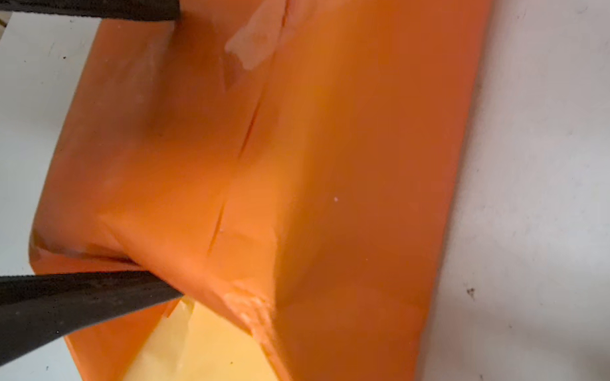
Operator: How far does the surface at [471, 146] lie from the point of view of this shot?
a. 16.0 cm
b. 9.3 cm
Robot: a
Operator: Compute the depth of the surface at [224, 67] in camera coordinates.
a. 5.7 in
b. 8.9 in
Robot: a
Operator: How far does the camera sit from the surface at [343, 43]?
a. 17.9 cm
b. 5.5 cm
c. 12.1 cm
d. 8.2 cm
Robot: c
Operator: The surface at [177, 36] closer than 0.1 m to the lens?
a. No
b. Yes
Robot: a
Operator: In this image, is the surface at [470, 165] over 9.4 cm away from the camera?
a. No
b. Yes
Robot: b
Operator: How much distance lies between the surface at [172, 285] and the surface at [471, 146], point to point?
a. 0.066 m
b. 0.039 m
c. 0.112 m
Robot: c
